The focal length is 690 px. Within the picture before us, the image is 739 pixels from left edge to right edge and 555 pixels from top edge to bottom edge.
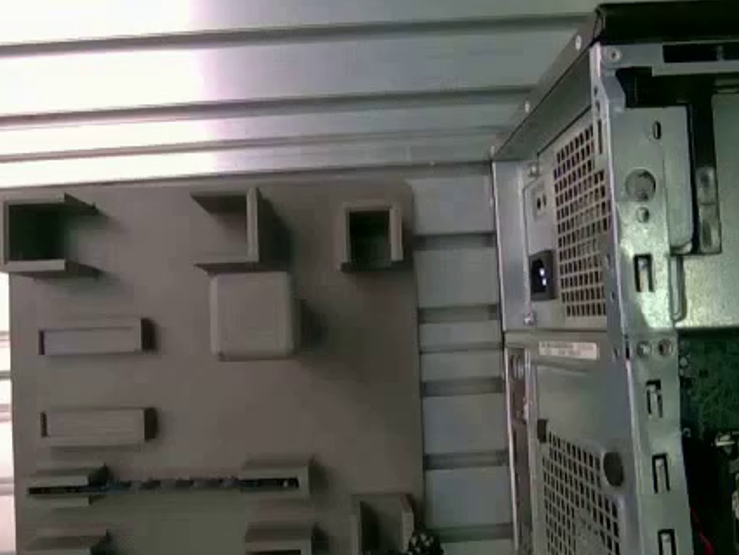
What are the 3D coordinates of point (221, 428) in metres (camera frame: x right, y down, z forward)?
(-0.079, 0.080, 0.361)

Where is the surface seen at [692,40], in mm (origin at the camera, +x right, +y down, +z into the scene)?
(96, -70, 209)

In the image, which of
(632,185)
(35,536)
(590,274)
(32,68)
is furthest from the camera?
(32,68)

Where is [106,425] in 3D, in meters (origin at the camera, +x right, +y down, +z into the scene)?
(-0.139, 0.078, 0.357)

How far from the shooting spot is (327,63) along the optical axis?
385 mm

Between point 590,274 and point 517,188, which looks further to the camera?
point 517,188

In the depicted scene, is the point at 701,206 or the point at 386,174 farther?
the point at 386,174

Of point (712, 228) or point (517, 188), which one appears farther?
point (517, 188)

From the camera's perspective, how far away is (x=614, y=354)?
0.216 m

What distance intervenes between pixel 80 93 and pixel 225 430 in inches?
7.93

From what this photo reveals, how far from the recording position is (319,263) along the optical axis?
37.3cm

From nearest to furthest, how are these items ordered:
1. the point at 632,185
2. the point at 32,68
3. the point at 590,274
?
the point at 632,185
the point at 590,274
the point at 32,68

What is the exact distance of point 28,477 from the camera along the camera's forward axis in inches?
13.83

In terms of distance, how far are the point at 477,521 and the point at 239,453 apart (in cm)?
13.4

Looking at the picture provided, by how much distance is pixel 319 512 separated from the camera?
0.361m

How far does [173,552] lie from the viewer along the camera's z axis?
1.165 ft

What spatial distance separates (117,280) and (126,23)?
0.469 feet

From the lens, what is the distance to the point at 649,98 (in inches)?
8.50

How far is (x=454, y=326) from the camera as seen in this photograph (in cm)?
37.8

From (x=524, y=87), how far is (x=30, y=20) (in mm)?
276

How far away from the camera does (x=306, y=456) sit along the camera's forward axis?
1.194 ft

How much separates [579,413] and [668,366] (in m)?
0.054

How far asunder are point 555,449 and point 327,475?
131mm
